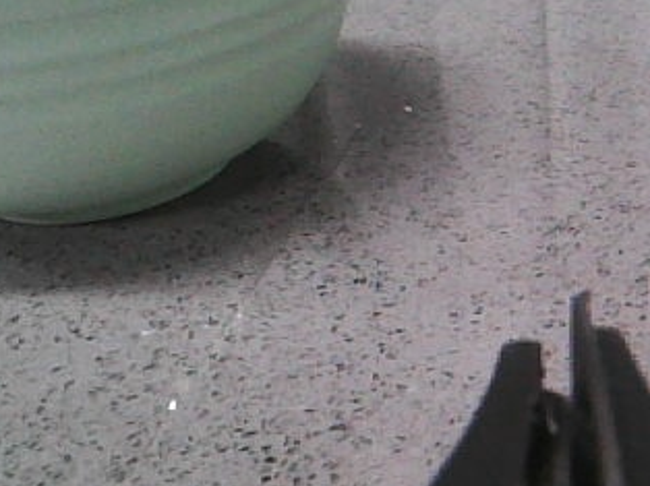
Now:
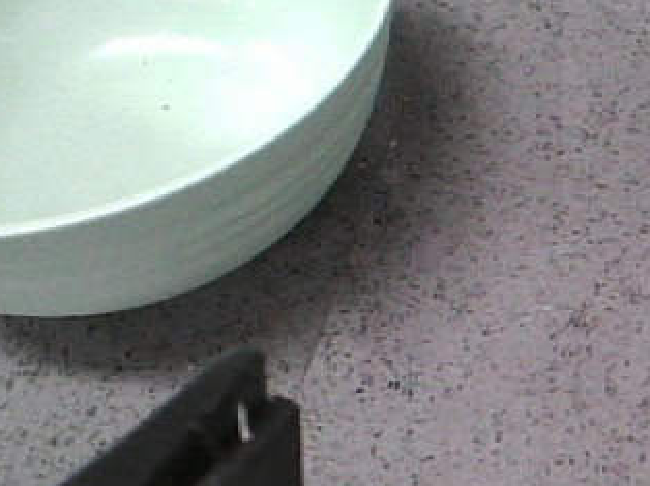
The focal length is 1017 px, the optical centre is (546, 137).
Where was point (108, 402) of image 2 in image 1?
[34, 311]
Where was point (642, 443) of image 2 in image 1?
[643, 307]
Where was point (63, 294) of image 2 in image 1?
out of view
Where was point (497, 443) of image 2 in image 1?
[477, 315]
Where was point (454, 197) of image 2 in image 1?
[429, 155]
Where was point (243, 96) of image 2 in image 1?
hidden
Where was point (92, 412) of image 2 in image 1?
[13, 319]
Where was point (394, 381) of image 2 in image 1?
[360, 278]
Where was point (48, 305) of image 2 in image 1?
out of view
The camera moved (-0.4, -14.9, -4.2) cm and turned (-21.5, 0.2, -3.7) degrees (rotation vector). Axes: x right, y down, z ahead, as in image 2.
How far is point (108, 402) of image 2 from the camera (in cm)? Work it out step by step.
In image 1: (34, 311)
Lens distortion: small
With the camera's turn undone = (34, 311) rotated by (21.5, -0.2, 3.7) degrees = (25, -110)
Shift in y = -110 - 402 = -512 px
Pixels from centre = -110 - 137 = -247 px
Depth = (focal length * move down - pixels from centre * move ahead) / shift = (1017 * (-14.9) - (-247) * (-4.2)) / (-512) = (-15153.3 - 1037.4) / (-512) = -16190.7 / (-512) = 31.6 cm
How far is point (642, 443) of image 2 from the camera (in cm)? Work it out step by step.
In image 1: (643, 307)
Lens distortion: small
With the camera's turn undone = (643, 307) rotated by (21.5, -0.2, 3.7) degrees = (641, -73)
Shift in y = -73 - 443 = -516 px
Pixels from centre = -73 - 137 = -210 px
Depth = (focal length * move down - pixels from centre * move ahead) / shift = (1017 * (-14.9) - (-210) * (-4.2)) / (-516) = (-15153.3 - 882) / (-516) = -16035.3 / (-516) = 31.1 cm
